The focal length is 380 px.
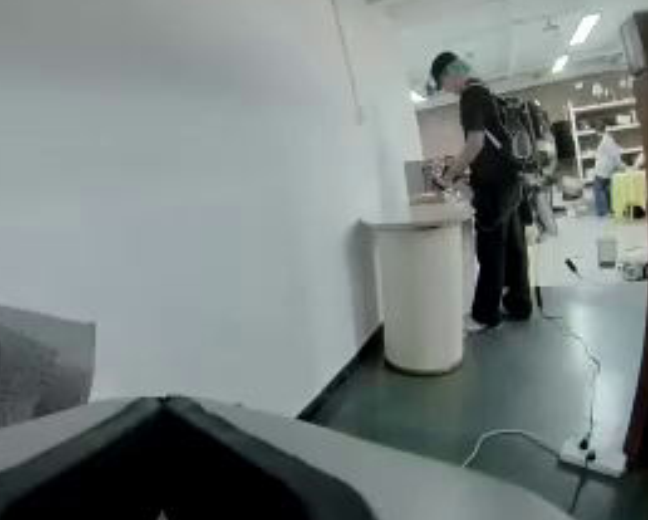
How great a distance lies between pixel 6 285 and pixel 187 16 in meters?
0.987

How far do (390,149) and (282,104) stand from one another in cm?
166.0

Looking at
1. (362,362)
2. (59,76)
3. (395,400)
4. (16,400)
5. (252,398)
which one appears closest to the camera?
(16,400)

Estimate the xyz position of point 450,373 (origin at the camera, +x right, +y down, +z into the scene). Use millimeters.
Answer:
(661, 568, 2049)

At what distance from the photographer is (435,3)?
12.447 feet

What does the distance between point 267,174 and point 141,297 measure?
0.718m

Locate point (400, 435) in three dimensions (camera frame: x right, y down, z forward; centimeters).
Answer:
(33.2, 69.0, 156.0)

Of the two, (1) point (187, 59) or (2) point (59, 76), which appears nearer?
(2) point (59, 76)

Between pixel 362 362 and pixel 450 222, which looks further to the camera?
pixel 362 362

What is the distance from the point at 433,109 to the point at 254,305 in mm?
7831

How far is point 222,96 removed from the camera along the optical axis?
3.785 feet

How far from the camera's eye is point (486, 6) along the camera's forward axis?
3.995m

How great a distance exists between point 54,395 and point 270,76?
1.523m

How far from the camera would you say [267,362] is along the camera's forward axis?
4.385 feet

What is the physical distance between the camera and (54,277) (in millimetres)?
625

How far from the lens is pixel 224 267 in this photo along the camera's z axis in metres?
1.130

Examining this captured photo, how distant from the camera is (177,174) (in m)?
0.954

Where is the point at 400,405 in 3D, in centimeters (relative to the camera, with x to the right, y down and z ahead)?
(36.4, 64.4, 178.0)

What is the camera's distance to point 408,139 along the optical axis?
145.21 inches

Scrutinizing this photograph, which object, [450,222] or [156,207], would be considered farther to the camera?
[450,222]

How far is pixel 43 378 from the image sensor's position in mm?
159

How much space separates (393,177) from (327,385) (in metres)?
1.756

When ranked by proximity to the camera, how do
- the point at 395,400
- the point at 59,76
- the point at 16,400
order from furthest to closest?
1. the point at 395,400
2. the point at 59,76
3. the point at 16,400
